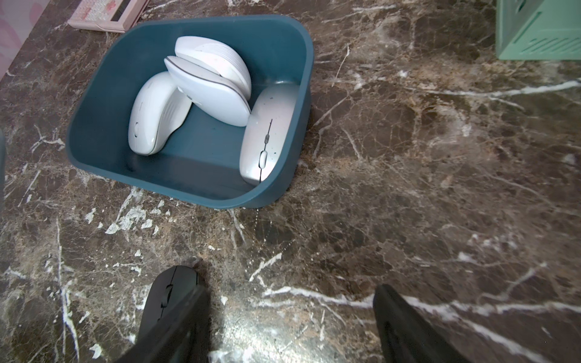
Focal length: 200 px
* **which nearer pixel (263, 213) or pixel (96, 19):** pixel (263, 213)
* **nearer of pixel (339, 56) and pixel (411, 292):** pixel (411, 292)
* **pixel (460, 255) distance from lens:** 156 millimeters
